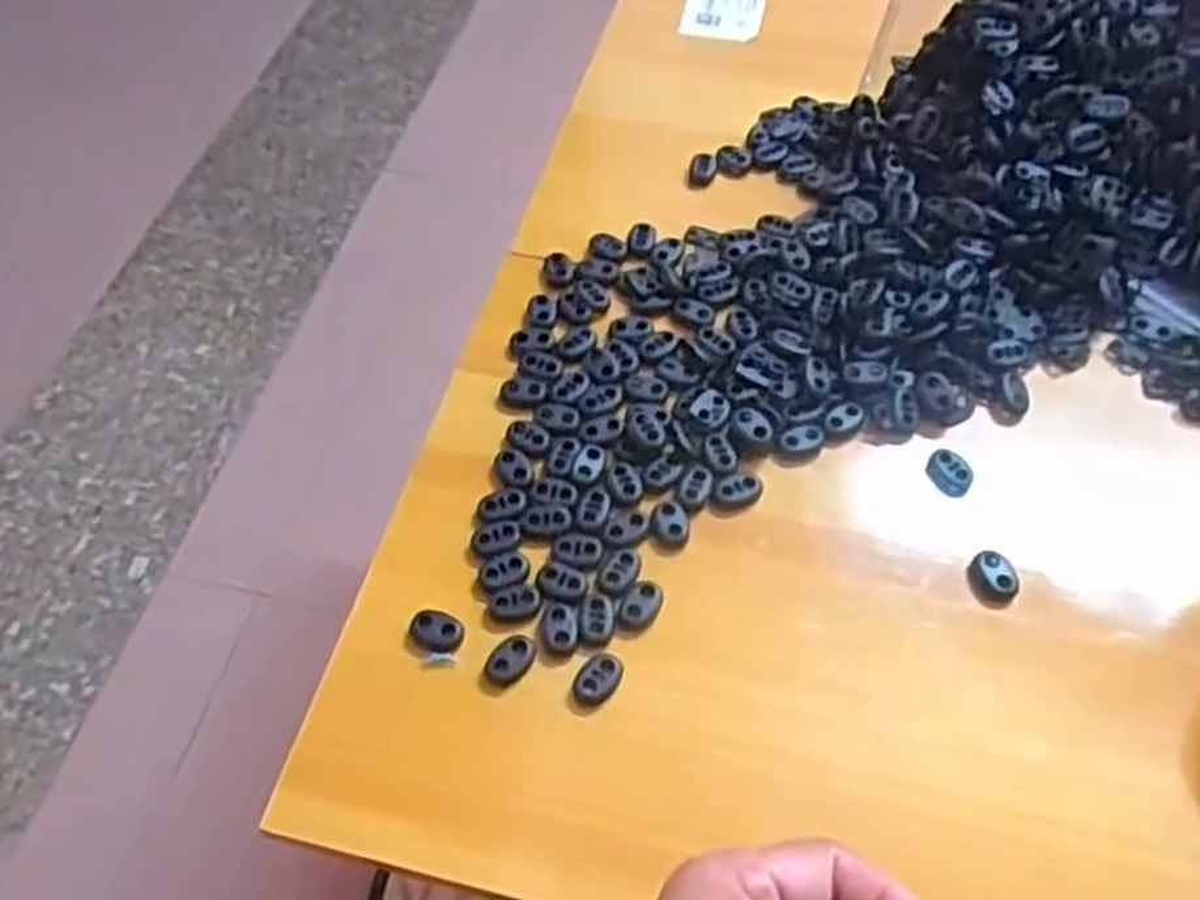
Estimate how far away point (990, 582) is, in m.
0.407
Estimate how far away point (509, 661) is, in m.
0.391
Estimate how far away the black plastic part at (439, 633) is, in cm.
40.0
